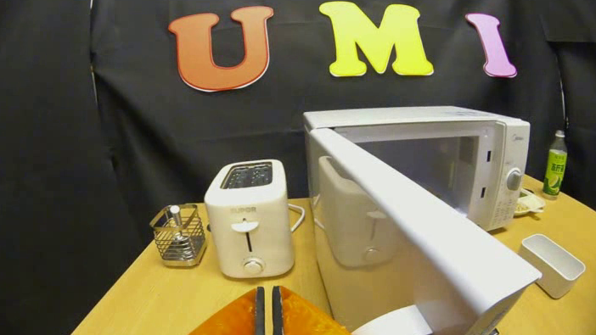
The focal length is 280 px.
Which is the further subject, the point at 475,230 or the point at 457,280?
the point at 475,230

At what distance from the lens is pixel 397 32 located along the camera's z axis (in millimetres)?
731

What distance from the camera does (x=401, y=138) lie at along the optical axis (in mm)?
373

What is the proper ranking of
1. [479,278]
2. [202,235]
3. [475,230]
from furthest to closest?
1. [202,235]
2. [475,230]
3. [479,278]

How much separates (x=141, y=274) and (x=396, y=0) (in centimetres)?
108.6

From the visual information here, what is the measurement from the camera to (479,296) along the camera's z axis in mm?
66

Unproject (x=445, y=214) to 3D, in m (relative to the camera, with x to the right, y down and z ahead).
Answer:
(0.076, 0.026, 0.123)

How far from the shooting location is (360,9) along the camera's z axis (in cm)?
70.3

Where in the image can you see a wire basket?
(177, 234)

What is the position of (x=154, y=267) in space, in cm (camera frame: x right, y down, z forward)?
(-25.4, 20.4, 40.4)

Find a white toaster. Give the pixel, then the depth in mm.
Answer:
[248,217], 352 mm

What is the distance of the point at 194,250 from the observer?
0.424m

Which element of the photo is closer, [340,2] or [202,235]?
[202,235]

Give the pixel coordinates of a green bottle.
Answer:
(554, 162)

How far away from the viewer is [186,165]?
2.402ft

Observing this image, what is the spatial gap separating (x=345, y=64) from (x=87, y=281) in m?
1.037

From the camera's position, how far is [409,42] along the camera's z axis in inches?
29.13

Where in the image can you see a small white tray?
(551, 264)

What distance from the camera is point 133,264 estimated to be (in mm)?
405

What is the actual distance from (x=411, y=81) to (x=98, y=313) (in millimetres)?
991

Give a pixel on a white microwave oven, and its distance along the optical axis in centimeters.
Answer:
[464, 145], 43.9 centimeters

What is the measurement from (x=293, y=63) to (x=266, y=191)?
1.691 feet
